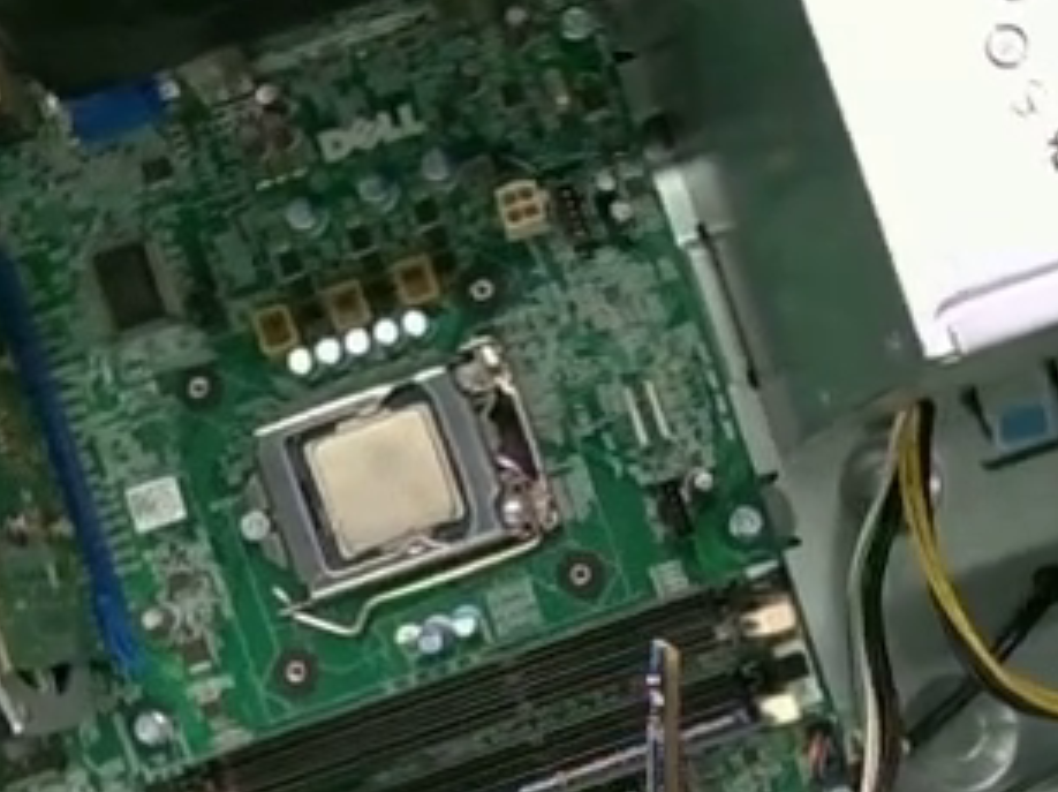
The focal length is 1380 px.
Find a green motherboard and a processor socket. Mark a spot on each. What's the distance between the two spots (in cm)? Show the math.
Green motherboard: at (229, 447), depth ≈ 34.4 cm
Processor socket: at (409, 475), depth ≈ 33.8 cm
Gap in the image plane ≈ 4.7 cm
Depth gap = 34.4 - 33.8 = 0.6 cm
Distance = sqrt(gap in the image plane^2 + depth gap^2) = sqrt(4.7^2 + 0.6^2) = 4.7 cm
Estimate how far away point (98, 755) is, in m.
0.344
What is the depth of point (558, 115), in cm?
34.4
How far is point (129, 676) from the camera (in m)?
0.344
